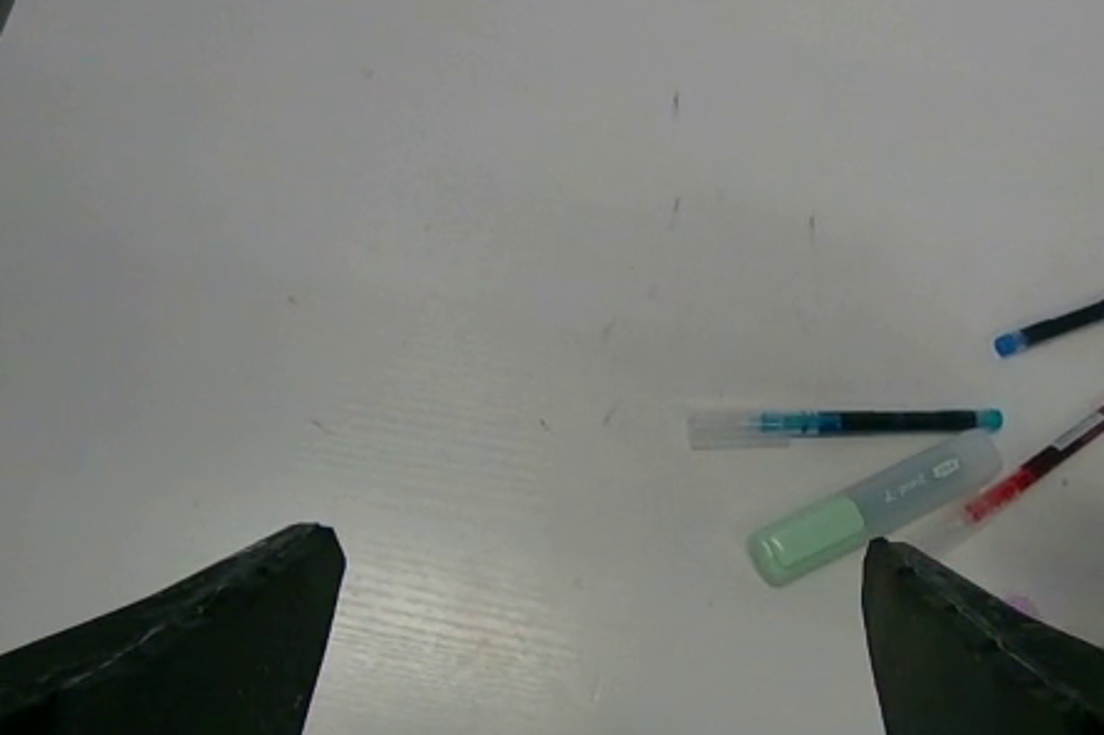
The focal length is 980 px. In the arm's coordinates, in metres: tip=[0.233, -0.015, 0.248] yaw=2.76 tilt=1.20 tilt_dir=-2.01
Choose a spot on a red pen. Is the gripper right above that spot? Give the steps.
Red pen: pixel (1055, 451)
Where the gripper would land: (522, 679)
Gap right in the image ≈ 0.230 m
Gap up in the image ≈ 0.102 m
Image right, in the arm's axes = (cos(yaw), sin(yaw)) = (cos(2.76), sin(2.76)) = (-0.928, 0.372)
Image up, in the arm's axes = (-sin(yaw), cos(yaw)) = (-0.372, -0.928)
Move = gap right × image right + gap up × image up = 0.230 × (-0.928, 0.372) + 0.102 × (-0.372, -0.928) = (-0.251, -0.009) m
New position = tip + move = (0.233, -0.015) + (-0.251, -0.009) = (-0.018, -0.024) m
Distance to move = √((-0.251)² + (-0.009)²) = 0.251 m
Lined up (within 0.02 m)? 0.251 ≥ 0.02, so no
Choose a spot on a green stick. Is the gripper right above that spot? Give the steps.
Green stick: pixel (870, 508)
Where the gripper would land: (522, 679)
Gap right in the image ≈ 0.139 m
Gap up in the image ≈ 0.071 m
Image right, in the arm's axes = (cos(yaw), sin(yaw)) = (cos(2.76), sin(2.76)) = (-0.928, 0.372)
Image up, in the arm's axes = (-sin(yaw), cos(yaw)) = (-0.372, -0.928)
Move = gap right × image right + gap up × image up = 0.139 × (-0.928, 0.372) + 0.071 × (-0.372, -0.928) = (-0.155, -0.014) m
New position = tip + move = (0.233, -0.015) + (-0.155, -0.014) = (0.078, -0.029) m
Distance to move = √((-0.155)² + (-0.014)²) = 0.156 m
Lined up (within 0.02 m)? 0.156 ≥ 0.02, so no
